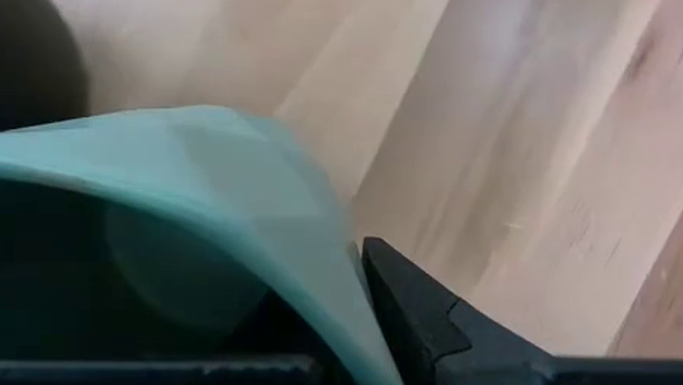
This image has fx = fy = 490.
What is the depth separation between the spot at pixel (23,118) and the spot at pixel (239,8), the farther of the two?

44mm

I'd like the distance from the camera to the spot at pixel (462,286).

206mm

Range to the spot at pixel (543,103)?

200mm

Of the spot at pixel (560,5) and the spot at pixel (300,375), which one is farther from the camera?

the spot at pixel (560,5)

depth of the spot at pixel (498,310)

205mm

Determine the distance from the spot at pixel (239,8) to the spot at pixel (543,103).

125mm

